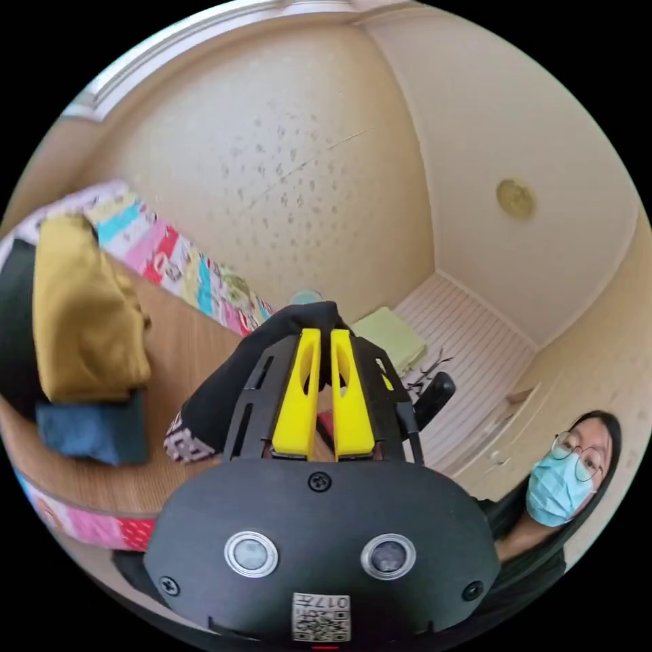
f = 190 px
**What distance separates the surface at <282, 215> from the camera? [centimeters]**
Roughly 181.1 cm from the viewpoint.

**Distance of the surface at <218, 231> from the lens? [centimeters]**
It's 155.6 cm away.

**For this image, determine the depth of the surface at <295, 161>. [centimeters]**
Its depth is about 146.0 cm.

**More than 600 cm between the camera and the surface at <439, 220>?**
No.

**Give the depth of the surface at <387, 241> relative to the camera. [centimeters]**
Roughly 279.5 cm from the viewpoint.

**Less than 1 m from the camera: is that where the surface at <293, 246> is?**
No.

